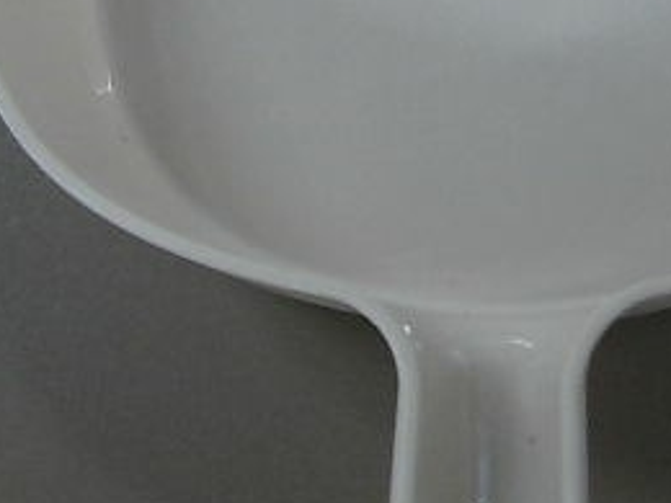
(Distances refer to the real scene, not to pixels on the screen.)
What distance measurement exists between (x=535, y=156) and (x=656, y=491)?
75mm

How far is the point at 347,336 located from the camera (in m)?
0.266

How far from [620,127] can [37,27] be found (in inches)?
4.99

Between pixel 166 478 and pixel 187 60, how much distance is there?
0.090 m

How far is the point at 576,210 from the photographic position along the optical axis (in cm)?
25.3

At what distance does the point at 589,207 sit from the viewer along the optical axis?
25.2cm

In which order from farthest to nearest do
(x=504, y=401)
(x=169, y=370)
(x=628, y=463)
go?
1. (x=169, y=370)
2. (x=628, y=463)
3. (x=504, y=401)

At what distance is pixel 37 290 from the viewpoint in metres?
0.281

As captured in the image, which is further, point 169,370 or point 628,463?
point 169,370

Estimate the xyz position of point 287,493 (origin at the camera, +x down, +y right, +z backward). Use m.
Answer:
(0.050, -0.009, -0.261)

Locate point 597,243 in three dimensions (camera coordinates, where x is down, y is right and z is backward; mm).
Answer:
(-1, 55, -249)

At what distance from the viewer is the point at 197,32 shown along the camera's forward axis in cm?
27.5

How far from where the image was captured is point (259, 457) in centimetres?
26.3

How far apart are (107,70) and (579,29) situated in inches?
4.09

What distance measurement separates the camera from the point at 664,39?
25.7cm

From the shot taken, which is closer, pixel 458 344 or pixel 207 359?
pixel 458 344

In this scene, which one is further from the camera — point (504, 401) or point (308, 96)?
point (308, 96)

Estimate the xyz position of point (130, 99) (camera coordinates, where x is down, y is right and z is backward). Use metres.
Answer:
(-0.033, -0.044, -0.269)

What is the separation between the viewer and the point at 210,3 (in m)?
0.276

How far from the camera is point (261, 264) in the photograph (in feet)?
0.740

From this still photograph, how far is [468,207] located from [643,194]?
0.124 ft

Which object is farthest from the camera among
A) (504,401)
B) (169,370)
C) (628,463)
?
(169,370)

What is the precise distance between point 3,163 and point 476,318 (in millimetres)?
132
